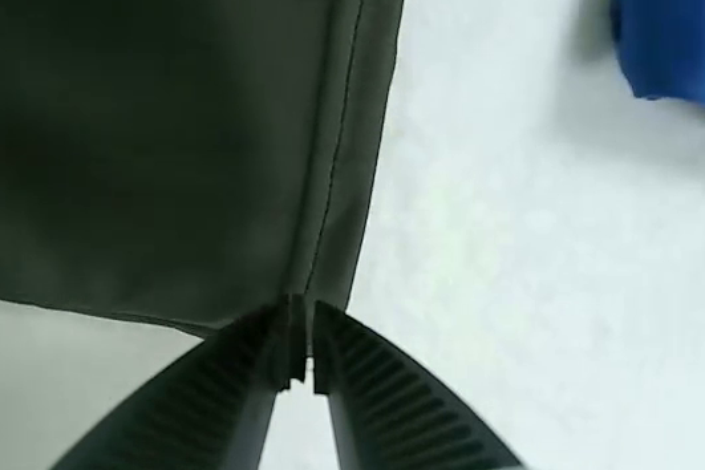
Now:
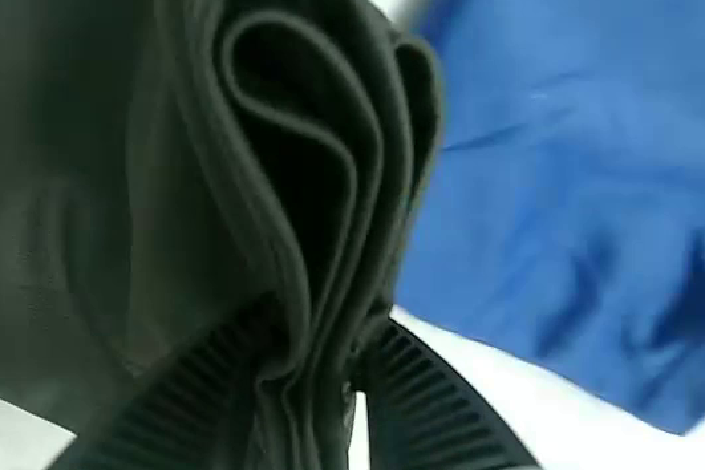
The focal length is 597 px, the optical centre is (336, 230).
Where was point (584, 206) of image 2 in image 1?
out of view
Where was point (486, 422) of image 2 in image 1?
on the gripper
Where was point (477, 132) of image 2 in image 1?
out of view
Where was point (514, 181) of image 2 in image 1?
out of view
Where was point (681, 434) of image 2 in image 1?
out of view
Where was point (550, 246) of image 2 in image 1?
out of view
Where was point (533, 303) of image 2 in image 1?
out of view
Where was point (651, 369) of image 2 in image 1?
out of view
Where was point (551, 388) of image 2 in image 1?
out of view
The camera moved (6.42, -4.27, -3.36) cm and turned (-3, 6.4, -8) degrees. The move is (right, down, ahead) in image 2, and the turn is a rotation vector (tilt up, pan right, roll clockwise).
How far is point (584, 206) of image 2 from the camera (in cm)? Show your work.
Match in image 1: out of view, so can't triangulate
Depth by eye ≈ 19.4 cm
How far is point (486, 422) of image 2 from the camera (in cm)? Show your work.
Match in image 1: it moves with the camera, so can't triangulate
Depth by eye ≈ 9.3 cm
